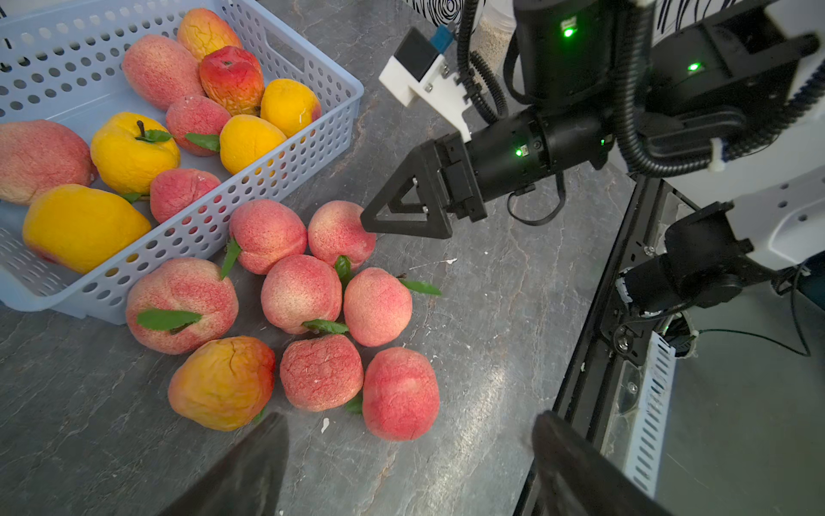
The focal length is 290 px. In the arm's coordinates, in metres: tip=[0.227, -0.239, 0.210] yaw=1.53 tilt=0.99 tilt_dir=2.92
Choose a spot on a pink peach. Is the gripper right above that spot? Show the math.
Pink peach: pixel (302, 284)
Where the gripper would land: (352, 425)
Offset right in the picture ≈ -0.057 m
Offset up in the picture ≈ 0.099 m
Picture right, in the arm's axes = (cos(yaw), sin(yaw)) = (cos(1.53), sin(1.53)) = (0.041, 0.999)
Picture up, in the arm's axes = (-sin(yaw), cos(yaw)) = (-0.999, 0.041)
Move = offset right * picture right + offset up * picture up = -0.057 * (0.041, 0.999) + 0.099 * (-0.999, 0.041) = (-0.101, -0.053) m
Target = tip + move = (0.227, -0.239) + (-0.101, -0.053) = (0.126, -0.292) m
Length of the move = sqrt((-0.101)^2 + (-0.053)^2) = 0.114 m
Lined up (within 0.02 m)? 0.114 >= 0.02, so no
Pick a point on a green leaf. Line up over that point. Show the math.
Green leaf: pixel (159, 319)
Where the gripper would land: (352, 425)
Offset right in the picture ≈ -0.144 m
Offset up in the picture ≈ 0.060 m
Picture right, in the arm's axes = (cos(yaw), sin(yaw)) = (cos(1.53), sin(1.53)) = (0.041, 0.999)
Picture up, in the arm's axes = (-sin(yaw), cos(yaw)) = (-0.999, 0.041)
Move = offset right * picture right + offset up * picture up = -0.144 * (0.041, 0.999) + 0.060 * (-0.999, 0.041) = (-0.066, -0.141) m
Target = tip + move = (0.227, -0.239) + (-0.066, -0.141) = (0.161, -0.380) m
Length of the move = sqrt((-0.066)^2 + (-0.141)^2) = 0.156 m
Lined up already (within 0.02 m)? 0.156 >= 0.02, so no
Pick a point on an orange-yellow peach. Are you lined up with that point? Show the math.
Orange-yellow peach: pixel (221, 384)
Where the gripper would land: (352, 425)
Offset right in the picture ≈ -0.101 m
Offset up in the picture ≈ 0.025 m
Picture right, in the arm's axes = (cos(yaw), sin(yaw)) = (cos(1.53), sin(1.53)) = (0.041, 0.999)
Picture up, in the arm's axes = (-sin(yaw), cos(yaw)) = (-0.999, 0.041)
Move = offset right * picture right + offset up * picture up = -0.101 * (0.041, 0.999) + 0.025 * (-0.999, 0.041) = (-0.029, -0.100) m
Target = tip + move = (0.227, -0.239) + (-0.029, -0.100) = (0.198, -0.339) m
Length of the move = sqrt((-0.029)^2 + (-0.100)^2) = 0.104 m
Lined up (within 0.02 m)? 0.104 >= 0.02, so no
